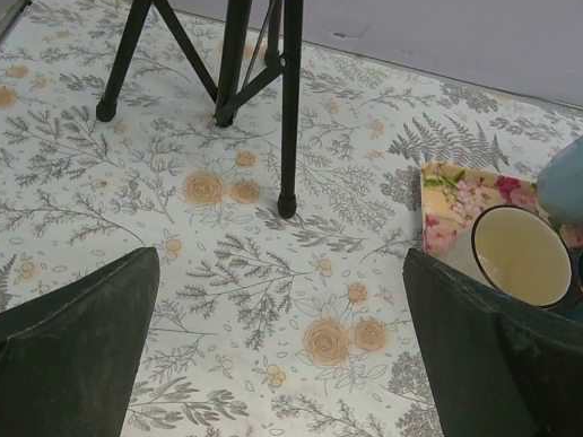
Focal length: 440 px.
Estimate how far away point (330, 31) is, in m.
0.57
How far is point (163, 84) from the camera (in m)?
0.48
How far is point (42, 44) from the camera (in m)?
0.48
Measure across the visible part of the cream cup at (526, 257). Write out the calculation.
Actual span ≈ 9.2 cm
Opposite edges: (467, 228), (572, 280)
Apparent span = √((572 - 467)² + (280 - 228)²) = 117 px
